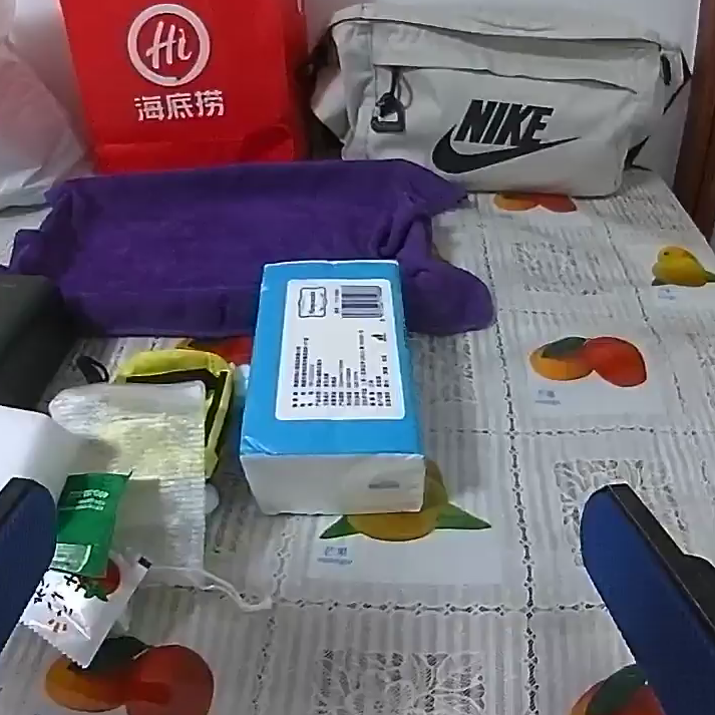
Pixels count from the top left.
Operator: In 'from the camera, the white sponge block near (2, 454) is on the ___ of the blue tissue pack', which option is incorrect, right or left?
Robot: right
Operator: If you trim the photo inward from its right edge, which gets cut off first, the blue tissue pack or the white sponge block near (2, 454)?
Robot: the blue tissue pack
